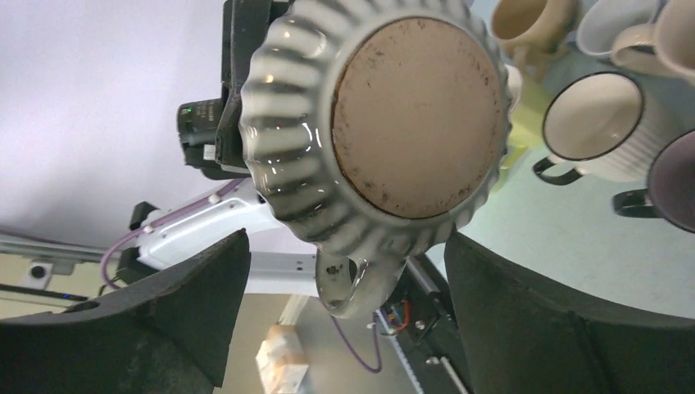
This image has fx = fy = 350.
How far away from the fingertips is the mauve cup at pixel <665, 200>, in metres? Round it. 0.29 m
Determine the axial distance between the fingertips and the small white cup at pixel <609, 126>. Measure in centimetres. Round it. 20 cm
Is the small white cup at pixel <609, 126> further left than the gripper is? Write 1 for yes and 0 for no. 0
